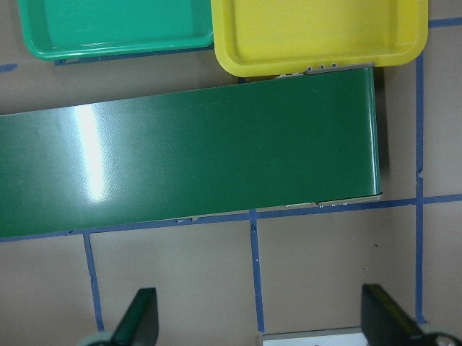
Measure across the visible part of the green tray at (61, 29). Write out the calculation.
Actual size ≈ 23.8 cm
Edges: (23, 29), (211, 29)
Apparent size = 211 - 23 = 188 px
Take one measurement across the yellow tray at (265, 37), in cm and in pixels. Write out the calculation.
Actual size ≈ 26.3 cm
Edges: (214, 38), (426, 38)
Apparent size = 426 - 214 = 212 px
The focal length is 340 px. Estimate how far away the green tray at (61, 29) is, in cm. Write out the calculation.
Depth = focal length × actual size / apparent size = 340 × 23.8 / 188 = 43.0 cm
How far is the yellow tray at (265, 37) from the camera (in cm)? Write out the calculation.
Depth = focal length × actual size / apparent size = 340 × 26.3 / 212 = 42.2 cm
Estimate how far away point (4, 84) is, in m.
0.46
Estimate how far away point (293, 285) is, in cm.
50.6
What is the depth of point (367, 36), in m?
0.44
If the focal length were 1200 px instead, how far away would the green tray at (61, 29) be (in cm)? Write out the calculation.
Depth = focal length × actual size / apparent size = 1200 × 23.8 / 188 = 151.9 cm
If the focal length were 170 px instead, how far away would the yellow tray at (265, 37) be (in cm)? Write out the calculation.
Depth = focal length × actual size / apparent size = 170 × 26.3 / 212 = 21.1 cm
